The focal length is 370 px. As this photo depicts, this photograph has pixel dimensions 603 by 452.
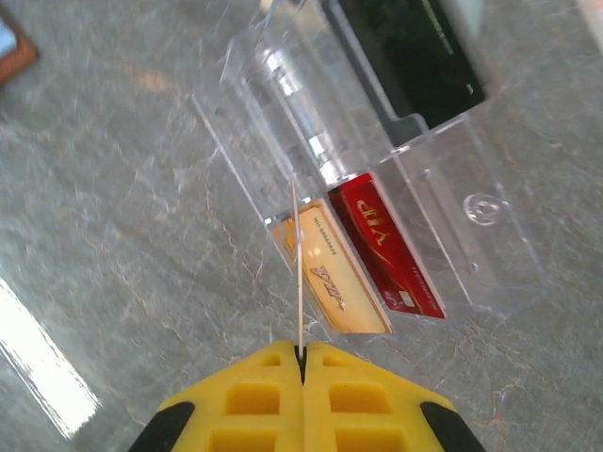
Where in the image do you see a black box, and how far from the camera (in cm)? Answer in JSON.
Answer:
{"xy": [415, 57], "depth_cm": 17.0}

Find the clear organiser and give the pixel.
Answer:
(283, 114)

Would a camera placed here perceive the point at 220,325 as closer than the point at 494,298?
Yes

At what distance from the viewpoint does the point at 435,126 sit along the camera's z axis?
0.590ft

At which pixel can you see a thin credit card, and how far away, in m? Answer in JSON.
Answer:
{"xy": [335, 274], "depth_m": 0.222}

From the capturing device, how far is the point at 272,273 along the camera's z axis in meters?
0.256

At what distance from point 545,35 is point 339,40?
0.758 feet

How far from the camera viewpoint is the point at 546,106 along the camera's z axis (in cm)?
30.6

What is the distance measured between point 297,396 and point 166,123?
0.727 feet

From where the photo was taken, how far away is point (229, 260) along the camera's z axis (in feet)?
0.820

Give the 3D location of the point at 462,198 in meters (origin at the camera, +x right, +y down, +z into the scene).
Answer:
(0.120, -0.019, 0.282)

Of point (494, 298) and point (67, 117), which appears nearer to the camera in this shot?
point (67, 117)

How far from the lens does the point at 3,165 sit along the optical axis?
0.222m

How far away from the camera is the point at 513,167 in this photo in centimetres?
29.8

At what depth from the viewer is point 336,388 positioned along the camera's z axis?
6.9cm

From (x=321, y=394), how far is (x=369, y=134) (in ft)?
0.512

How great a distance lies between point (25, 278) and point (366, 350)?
0.752ft

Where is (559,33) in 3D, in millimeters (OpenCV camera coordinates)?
(216, -161, 310)

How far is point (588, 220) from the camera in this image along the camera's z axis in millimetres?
313

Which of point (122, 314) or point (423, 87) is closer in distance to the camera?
point (423, 87)
